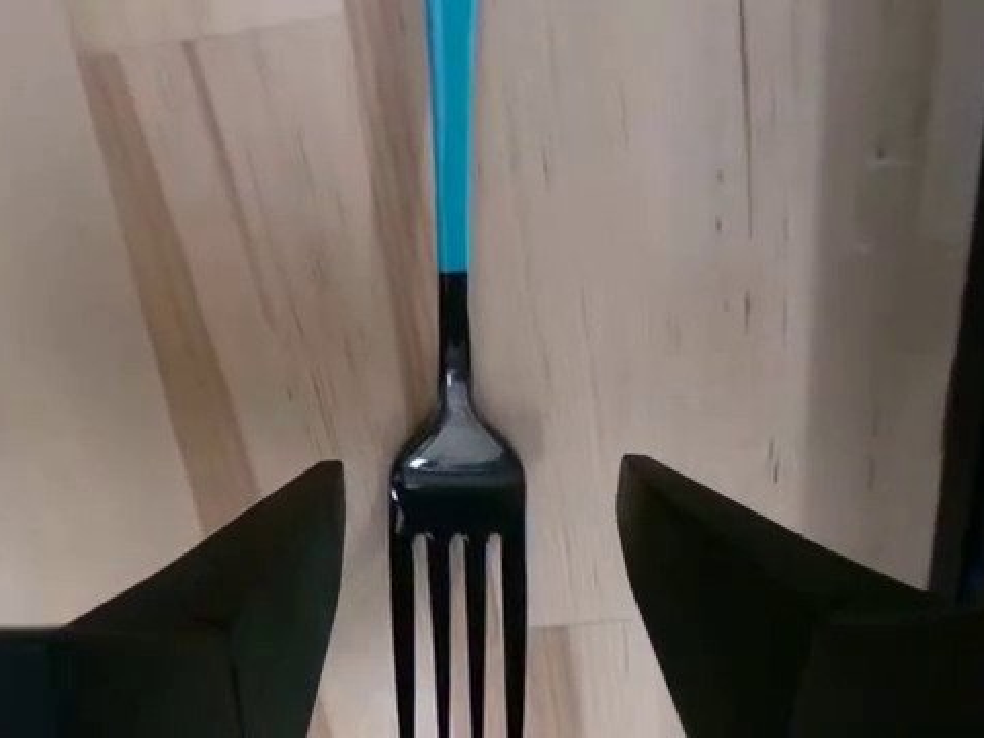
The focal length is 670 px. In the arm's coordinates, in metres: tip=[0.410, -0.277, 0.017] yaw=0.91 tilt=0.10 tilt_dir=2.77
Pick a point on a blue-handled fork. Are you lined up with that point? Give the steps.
Blue-handled fork: at (454, 472)
Going straight down, the gripper lands at: (478, 461)
Error right in the image ≈ -0.005 m
Error up in the image ≈ -0.002 m
Image right, in the arm's axes = (cos(yaw), sin(yaw)) = (cos(0.91), sin(0.91)) = (0.614, 0.790)
Image up, in the arm's axes = (-sin(yaw), cos(yaw)) = (-0.790, 0.614)
Move = error right × image right + error up × image up = -0.005 × (0.614, 0.790) + (-0.002) × (-0.790, 0.614) = (-0.001, -0.005) m
Goal = tip + move = (0.410, -0.277) + (-0.001, -0.005) = (0.409, -0.282) m
Length of the move = √((-0.001)² + (-0.005)²) = 0.005 m
Lined up (within 0.02 m)? 0.005 < 0.02, so yes
